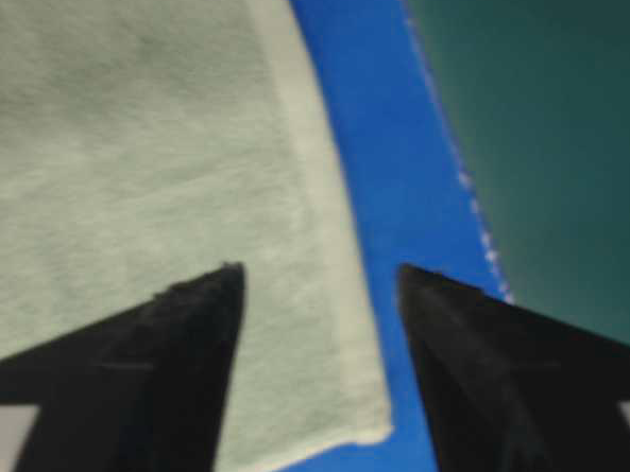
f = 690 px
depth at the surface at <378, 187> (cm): 31
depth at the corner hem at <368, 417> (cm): 31
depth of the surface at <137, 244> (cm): 28
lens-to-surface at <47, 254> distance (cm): 27
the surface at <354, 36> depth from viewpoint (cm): 30
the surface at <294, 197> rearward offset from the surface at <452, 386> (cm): 17
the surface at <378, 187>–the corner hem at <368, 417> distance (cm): 10
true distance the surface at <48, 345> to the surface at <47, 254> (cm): 19
